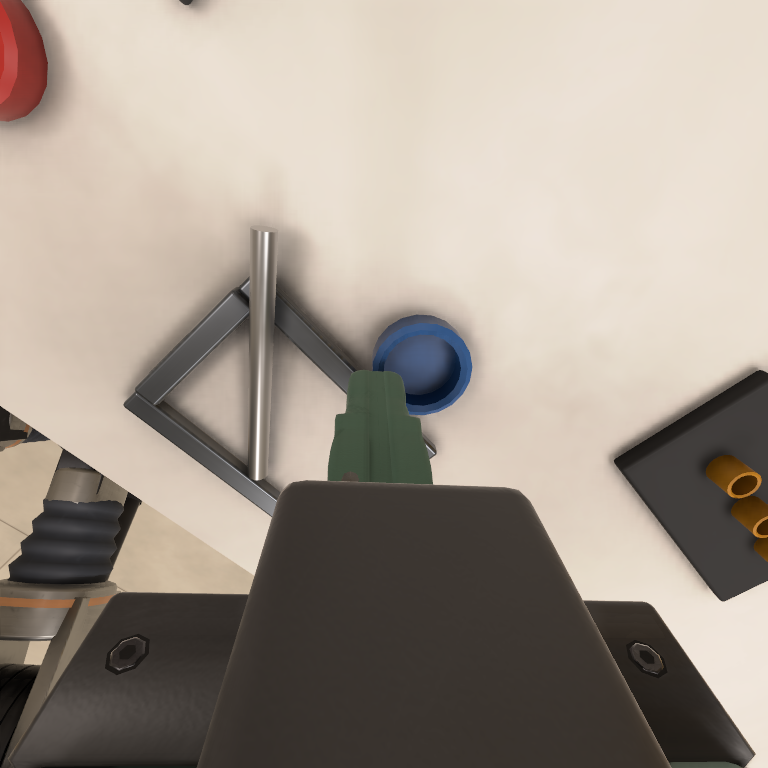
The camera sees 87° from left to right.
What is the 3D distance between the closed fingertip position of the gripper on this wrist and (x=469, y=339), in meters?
0.05

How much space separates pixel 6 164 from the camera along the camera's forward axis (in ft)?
0.49

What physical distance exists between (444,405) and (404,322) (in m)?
0.04

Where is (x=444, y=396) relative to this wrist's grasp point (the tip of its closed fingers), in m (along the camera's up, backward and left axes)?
(-0.004, -0.015, -0.031)

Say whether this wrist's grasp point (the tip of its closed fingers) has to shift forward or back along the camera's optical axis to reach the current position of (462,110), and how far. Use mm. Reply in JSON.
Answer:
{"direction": "back", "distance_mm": 21}

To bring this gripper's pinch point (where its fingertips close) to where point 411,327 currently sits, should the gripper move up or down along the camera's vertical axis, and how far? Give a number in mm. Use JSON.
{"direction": "up", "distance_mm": 26}

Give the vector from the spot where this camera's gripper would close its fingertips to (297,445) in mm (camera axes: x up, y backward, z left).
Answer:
(-29, -37, 40)

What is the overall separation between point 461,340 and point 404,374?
33 millimetres

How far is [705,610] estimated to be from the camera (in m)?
0.27

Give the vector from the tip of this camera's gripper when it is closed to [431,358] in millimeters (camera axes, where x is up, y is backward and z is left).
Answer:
(14, -17, -26)

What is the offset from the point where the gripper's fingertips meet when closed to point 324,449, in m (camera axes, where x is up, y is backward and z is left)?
(-0.032, -0.039, 0.027)

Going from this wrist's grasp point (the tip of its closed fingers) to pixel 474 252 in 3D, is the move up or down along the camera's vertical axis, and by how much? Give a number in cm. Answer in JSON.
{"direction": "up", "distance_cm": 5.7}

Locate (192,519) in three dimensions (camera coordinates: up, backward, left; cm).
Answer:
(-7.5, -22.4, 10.6)

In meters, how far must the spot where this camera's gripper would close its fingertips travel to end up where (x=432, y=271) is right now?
0.06

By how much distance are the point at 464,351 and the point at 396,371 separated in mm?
34

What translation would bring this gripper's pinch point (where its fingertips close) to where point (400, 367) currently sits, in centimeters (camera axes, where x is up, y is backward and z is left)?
(1.0, -1.9, -1.1)

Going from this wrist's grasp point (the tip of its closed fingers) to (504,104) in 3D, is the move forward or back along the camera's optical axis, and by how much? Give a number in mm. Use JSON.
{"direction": "back", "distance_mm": 22}

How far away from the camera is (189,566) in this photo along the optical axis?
126.8 centimetres

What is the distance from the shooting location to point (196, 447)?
0.640 ft

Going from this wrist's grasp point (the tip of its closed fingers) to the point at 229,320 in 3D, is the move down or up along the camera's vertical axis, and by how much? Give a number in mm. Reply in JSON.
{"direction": "up", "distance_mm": 28}
